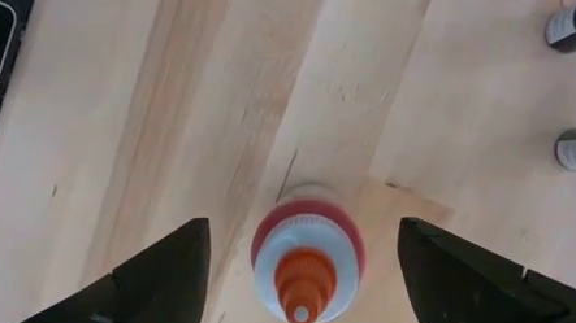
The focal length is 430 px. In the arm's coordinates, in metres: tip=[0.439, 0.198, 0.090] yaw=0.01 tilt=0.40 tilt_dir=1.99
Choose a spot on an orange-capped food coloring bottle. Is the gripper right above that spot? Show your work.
Orange-capped food coloring bottle: pixel (304, 263)
Going straight down, the gripper lands at: (314, 239)
Gap right in the picture ≈ -0.002 m
Gap up in the picture ≈ -0.004 m
Picture right, in the arm's axes = (cos(yaw), sin(yaw)) = (cos(0.01), sin(0.01)) = (1.000, 0.010)
Picture up, in the arm's axes = (-sin(yaw), cos(yaw)) = (-0.010, 1.000)
Move = gap right · picture right + gap up · picture up = -0.002 · (1.000, 0.010) + (-0.004) · (-0.010, 1.000) = (-0.002, -0.004) m
New position = tip + move = (0.439, 0.198) + (-0.002, -0.004) = (0.437, 0.194) m
Length of the move = √((-0.002)² + (-0.004)²) = 0.004 m
Lined up (within 0.02 m)? 0.004 < 0.02, so yes
